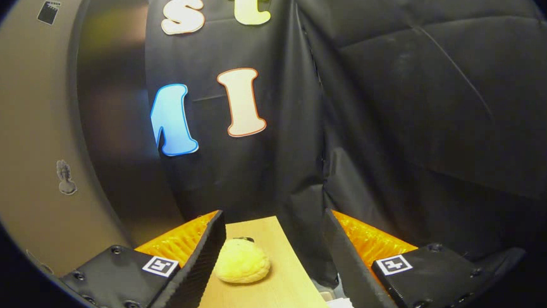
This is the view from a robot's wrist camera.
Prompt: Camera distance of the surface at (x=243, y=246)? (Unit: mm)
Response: 539 mm

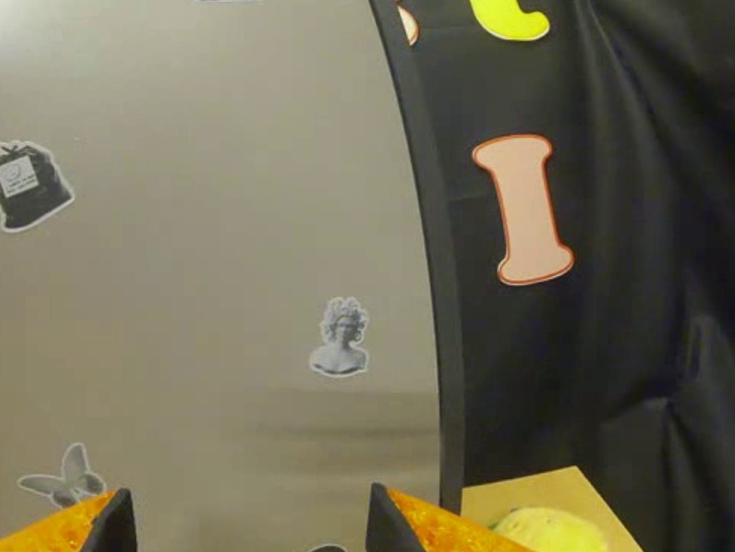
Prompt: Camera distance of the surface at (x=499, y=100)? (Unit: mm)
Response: 864 mm

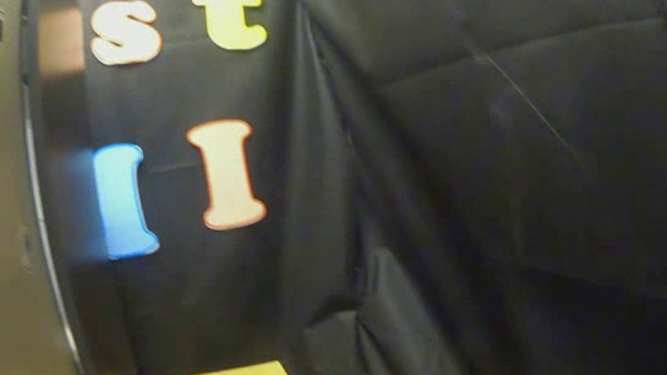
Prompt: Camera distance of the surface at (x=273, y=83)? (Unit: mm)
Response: 1046 mm

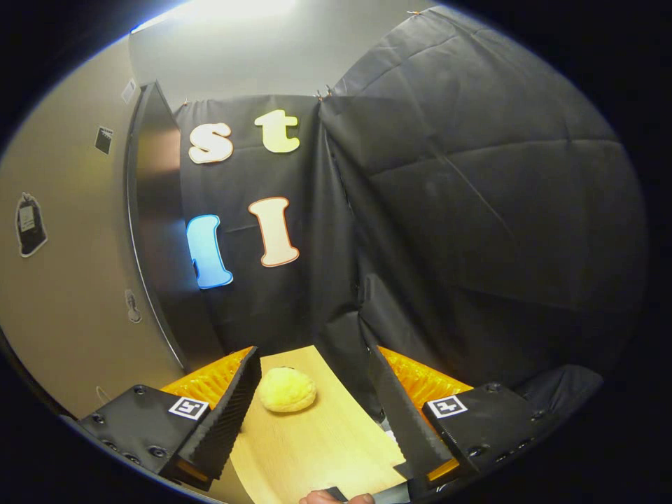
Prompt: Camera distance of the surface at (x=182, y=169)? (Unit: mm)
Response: 666 mm

